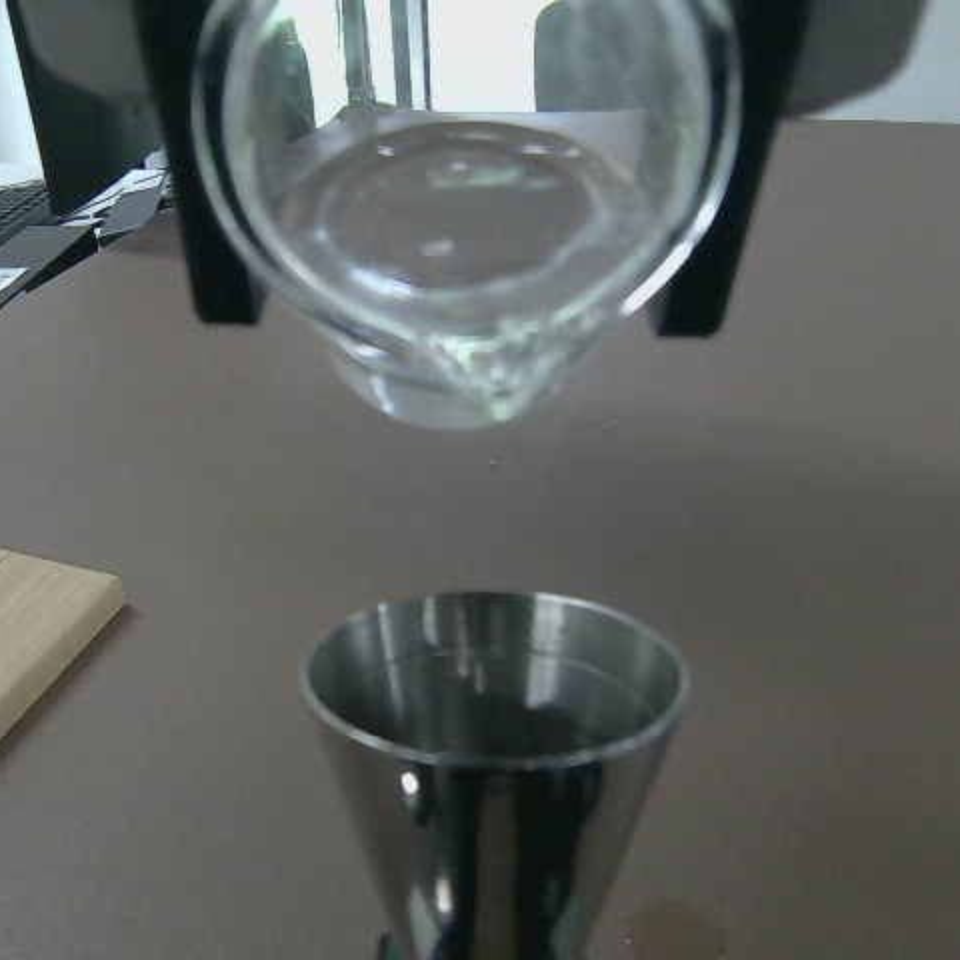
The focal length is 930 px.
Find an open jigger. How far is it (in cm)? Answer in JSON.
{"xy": [495, 741], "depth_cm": 14.5}
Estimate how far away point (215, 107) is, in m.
0.089
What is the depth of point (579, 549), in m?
0.463
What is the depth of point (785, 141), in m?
1.061
